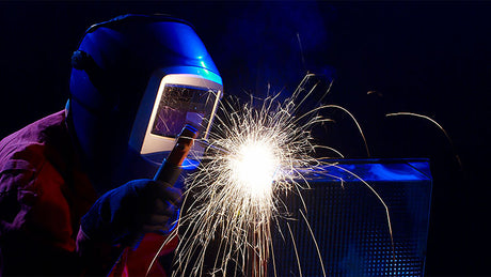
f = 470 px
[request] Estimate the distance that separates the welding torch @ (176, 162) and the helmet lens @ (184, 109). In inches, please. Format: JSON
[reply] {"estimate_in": 6.8}
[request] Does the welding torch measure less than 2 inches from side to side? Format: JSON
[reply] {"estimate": true}
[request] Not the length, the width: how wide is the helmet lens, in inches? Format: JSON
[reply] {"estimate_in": 4.6}
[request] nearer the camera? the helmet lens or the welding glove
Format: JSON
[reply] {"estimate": "welding glove"}
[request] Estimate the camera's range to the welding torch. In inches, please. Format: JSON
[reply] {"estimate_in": 30.4}
